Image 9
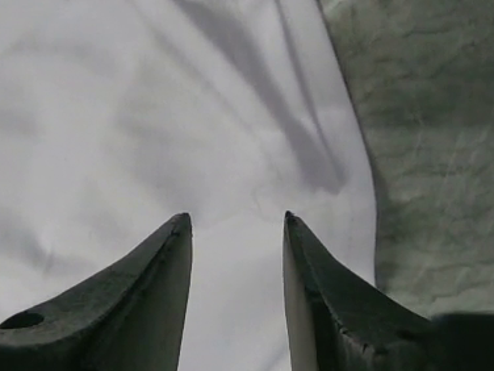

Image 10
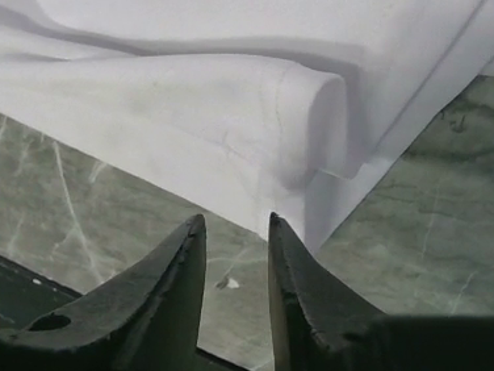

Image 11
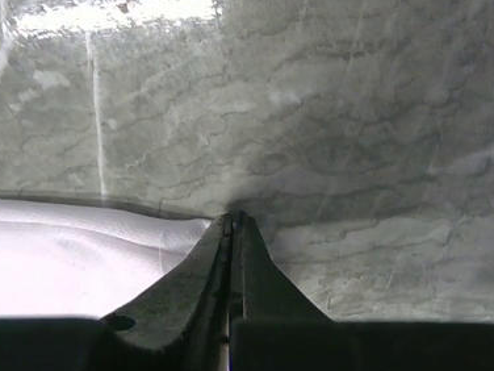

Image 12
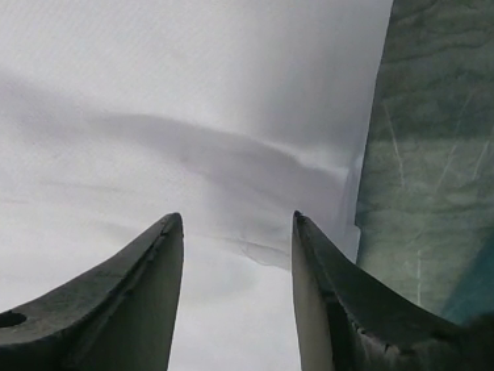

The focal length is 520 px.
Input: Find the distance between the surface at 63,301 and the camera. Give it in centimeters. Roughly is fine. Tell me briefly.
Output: Estimated at 9 cm.
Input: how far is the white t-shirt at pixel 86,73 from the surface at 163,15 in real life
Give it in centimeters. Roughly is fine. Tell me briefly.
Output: Approximately 4 cm.
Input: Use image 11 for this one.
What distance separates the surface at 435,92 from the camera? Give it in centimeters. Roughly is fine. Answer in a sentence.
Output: Its depth is about 11 cm.
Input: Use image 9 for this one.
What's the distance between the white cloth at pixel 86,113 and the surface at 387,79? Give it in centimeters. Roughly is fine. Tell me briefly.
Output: Estimated: 11 cm.
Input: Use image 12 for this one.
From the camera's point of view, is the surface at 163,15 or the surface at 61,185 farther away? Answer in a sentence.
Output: The surface at 61,185 is more distant.
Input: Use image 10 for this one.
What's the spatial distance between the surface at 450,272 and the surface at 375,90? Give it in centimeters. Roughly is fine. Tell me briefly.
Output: Around 8 cm.
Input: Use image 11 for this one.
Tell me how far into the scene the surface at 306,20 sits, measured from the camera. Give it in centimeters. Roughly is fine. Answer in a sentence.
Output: The camera is 11 cm from the surface at 306,20.
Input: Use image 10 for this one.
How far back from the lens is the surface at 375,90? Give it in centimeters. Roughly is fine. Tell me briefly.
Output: Around 16 cm.
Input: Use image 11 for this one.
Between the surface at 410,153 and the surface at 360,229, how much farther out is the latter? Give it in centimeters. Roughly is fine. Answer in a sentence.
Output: I'd say 2 cm.
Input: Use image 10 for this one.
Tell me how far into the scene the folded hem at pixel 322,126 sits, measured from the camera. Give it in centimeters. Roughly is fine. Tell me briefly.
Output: Around 15 cm.
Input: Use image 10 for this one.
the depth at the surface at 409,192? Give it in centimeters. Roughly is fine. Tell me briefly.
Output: Around 18 cm.
